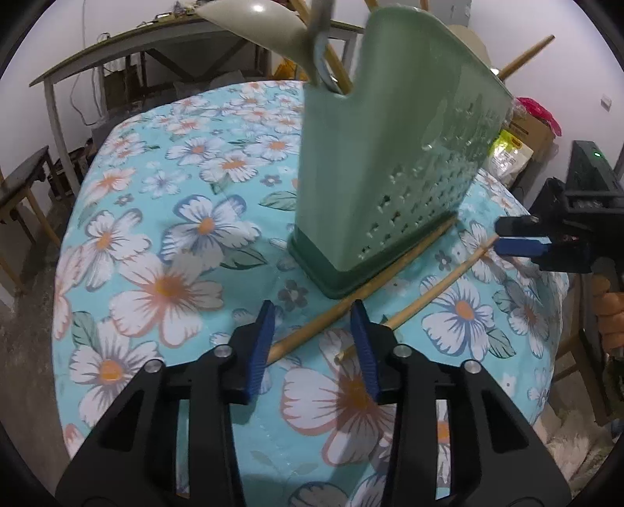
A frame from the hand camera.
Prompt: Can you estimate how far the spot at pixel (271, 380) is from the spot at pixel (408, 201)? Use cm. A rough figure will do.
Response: 11 cm

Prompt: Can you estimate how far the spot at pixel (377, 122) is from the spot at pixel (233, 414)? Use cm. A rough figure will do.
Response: 13 cm

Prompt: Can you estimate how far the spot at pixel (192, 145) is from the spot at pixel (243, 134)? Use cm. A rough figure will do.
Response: 6 cm

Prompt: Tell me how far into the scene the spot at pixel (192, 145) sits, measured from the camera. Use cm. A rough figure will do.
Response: 23 cm

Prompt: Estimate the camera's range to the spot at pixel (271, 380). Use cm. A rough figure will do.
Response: 10 cm

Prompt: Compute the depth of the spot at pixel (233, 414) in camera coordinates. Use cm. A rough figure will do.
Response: 8 cm

